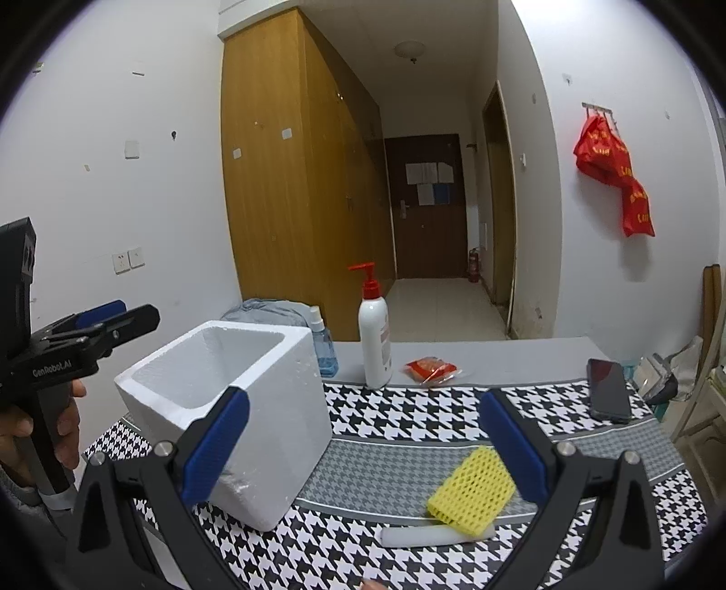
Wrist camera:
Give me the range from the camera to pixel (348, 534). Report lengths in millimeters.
206mm.
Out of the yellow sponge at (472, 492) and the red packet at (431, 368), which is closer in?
The yellow sponge.
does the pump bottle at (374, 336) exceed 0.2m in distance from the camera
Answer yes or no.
Yes.
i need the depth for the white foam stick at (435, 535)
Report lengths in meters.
0.186m.
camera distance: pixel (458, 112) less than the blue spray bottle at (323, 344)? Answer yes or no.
No.
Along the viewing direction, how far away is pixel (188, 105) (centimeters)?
102.8cm.
